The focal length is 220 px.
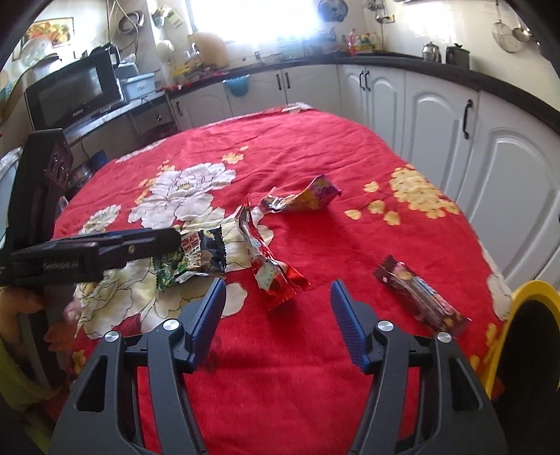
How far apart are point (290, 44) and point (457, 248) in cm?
212.6

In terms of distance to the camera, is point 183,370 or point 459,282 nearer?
point 183,370

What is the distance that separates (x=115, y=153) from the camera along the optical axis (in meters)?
1.117

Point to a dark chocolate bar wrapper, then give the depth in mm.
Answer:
(420, 298), 115 mm

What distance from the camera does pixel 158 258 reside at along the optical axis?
177 mm

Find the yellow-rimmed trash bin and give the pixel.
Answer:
(525,332)

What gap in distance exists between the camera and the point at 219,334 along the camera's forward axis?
5.33 inches

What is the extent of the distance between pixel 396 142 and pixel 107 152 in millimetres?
1736

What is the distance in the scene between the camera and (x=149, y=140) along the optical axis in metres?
1.225

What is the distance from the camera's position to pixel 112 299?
0.162 metres

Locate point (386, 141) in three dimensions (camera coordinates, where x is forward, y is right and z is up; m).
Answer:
(0.956, 0.566, 0.462)

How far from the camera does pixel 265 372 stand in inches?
4.46

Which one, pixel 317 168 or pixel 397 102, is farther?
pixel 397 102

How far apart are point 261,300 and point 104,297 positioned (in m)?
0.173

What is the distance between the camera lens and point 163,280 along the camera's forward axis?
0.540 ft

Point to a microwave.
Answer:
(73,91)

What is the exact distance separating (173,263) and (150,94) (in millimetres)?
1481

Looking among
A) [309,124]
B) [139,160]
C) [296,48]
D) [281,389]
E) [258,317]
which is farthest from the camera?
[296,48]

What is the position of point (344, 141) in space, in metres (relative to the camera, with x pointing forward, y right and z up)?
(0.310, 0.106, 0.140)

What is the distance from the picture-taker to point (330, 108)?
1.412 meters
